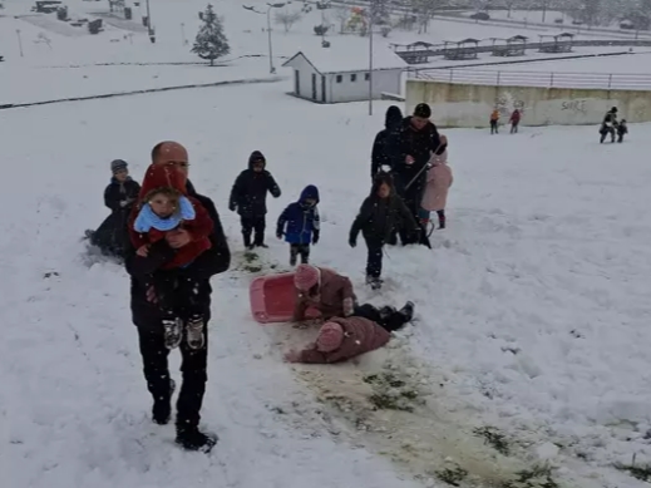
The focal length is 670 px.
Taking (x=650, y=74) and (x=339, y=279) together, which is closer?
(x=339, y=279)

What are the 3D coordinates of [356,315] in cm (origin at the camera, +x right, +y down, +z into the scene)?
(33, 75, 707)

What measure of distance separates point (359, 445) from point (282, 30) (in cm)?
7656

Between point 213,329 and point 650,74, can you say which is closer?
point 213,329

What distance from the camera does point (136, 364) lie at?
6040 mm

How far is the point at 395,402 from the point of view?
5.82 meters

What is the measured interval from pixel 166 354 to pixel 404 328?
322cm

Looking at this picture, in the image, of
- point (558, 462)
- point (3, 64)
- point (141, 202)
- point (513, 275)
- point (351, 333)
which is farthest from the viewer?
point (3, 64)

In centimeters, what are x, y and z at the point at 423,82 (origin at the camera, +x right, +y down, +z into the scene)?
(435, -719, 2991)

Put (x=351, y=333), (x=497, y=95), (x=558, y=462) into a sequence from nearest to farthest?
(x=558, y=462)
(x=351, y=333)
(x=497, y=95)

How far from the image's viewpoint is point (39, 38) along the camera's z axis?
6401cm

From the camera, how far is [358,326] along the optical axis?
6570 mm

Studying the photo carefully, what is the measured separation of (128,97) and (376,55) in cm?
1547

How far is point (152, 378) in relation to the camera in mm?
4783

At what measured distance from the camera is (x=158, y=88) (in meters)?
42.3

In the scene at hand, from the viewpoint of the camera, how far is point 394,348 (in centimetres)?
681

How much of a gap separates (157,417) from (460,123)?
2680cm

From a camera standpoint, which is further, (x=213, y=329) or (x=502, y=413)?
(x=213, y=329)

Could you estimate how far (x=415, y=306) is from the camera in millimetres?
7747

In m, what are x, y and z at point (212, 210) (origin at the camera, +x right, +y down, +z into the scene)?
(-0.73, -0.22, 4.32)

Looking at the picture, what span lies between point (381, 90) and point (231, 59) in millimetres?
22213

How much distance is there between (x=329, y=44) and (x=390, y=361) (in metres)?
46.0

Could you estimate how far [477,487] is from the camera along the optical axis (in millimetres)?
4731
